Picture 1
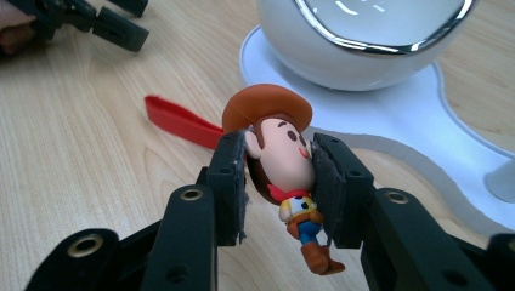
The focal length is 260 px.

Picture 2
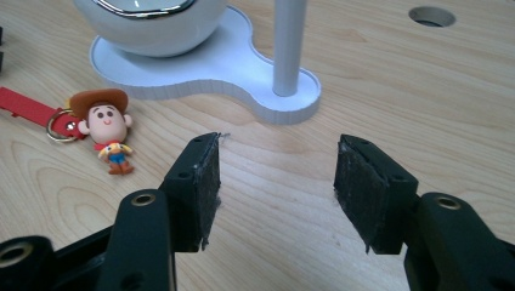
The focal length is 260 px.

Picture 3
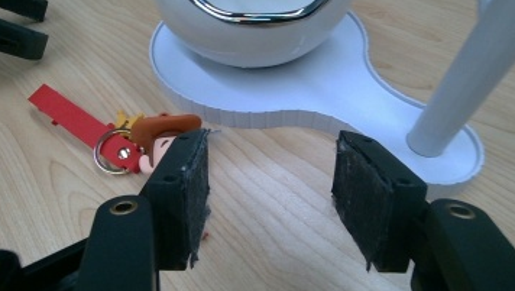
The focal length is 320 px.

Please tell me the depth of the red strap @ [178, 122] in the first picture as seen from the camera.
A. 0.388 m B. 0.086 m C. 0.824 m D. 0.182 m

D

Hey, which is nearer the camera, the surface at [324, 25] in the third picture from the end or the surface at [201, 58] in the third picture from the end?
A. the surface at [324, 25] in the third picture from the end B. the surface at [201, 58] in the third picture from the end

A

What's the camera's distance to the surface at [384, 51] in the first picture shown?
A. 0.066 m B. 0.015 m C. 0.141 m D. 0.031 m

C

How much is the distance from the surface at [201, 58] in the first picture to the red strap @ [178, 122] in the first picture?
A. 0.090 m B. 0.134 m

A

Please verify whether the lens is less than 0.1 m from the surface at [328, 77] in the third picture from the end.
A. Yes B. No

B

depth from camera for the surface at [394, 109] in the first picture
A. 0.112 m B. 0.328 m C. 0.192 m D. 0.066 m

C

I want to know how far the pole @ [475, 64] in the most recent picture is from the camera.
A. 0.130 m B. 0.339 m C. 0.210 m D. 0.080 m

A

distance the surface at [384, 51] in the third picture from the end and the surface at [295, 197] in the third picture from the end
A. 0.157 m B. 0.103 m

B

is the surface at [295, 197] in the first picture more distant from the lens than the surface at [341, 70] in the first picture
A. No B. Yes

A

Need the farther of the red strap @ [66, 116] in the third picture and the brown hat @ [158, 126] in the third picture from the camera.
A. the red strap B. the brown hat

A

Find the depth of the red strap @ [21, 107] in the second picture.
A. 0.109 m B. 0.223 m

B

